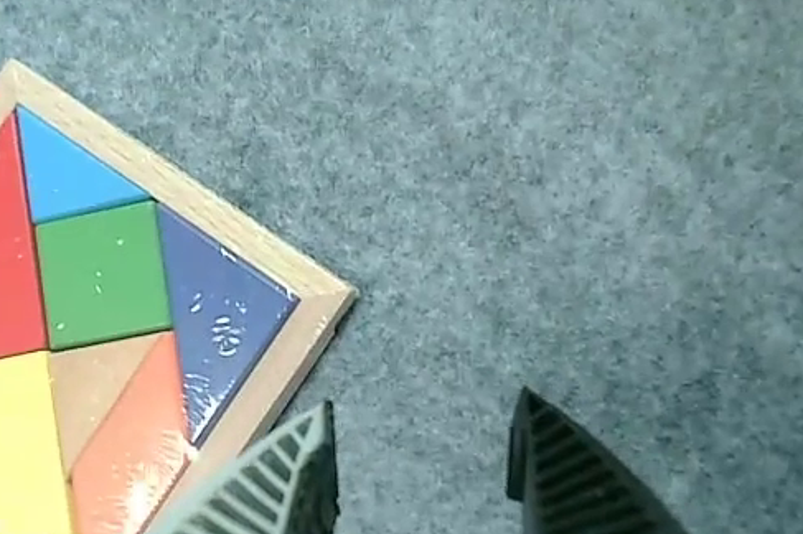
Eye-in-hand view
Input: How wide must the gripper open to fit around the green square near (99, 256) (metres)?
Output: 0.034 m
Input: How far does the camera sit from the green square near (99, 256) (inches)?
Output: 7.9 in
